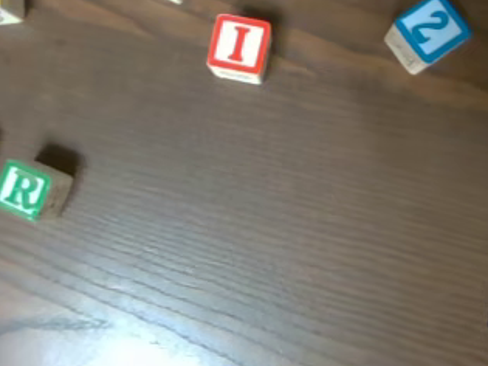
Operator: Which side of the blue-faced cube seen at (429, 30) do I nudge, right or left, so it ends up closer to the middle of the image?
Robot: right
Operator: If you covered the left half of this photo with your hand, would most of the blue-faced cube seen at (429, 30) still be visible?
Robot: yes
